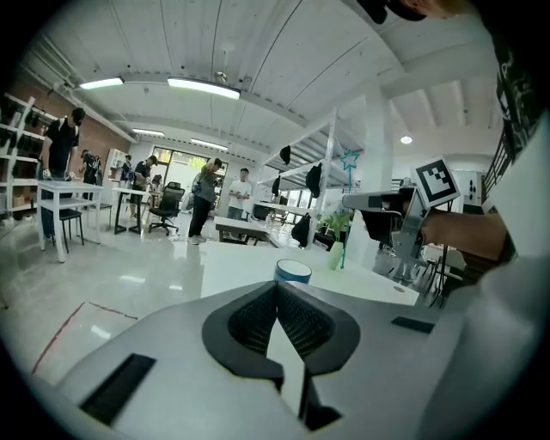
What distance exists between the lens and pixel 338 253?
1.830 ft

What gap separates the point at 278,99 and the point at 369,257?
3.011 metres

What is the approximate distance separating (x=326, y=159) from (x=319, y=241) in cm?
136.0

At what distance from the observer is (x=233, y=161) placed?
5.171m

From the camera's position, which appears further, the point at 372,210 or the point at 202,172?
the point at 202,172

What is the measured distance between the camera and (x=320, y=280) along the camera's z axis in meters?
0.435

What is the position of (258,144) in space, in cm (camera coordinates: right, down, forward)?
(-61.7, -264.1, 423.8)

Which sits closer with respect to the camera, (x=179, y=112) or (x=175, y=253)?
(x=175, y=253)

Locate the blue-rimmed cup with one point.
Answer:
(294, 271)

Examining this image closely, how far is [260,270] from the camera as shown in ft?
1.409

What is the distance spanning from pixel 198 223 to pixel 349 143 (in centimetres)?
298.4

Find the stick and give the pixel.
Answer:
(347, 229)

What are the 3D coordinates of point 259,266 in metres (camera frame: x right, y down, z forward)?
(-0.060, 0.174, 0.453)

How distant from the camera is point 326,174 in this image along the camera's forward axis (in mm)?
1004

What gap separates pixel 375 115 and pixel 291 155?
1.342m

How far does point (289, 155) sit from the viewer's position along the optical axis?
166.6cm

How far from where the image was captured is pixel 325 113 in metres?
2.035

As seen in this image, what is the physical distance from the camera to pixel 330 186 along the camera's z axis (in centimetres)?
180.8

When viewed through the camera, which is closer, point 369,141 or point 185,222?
point 369,141
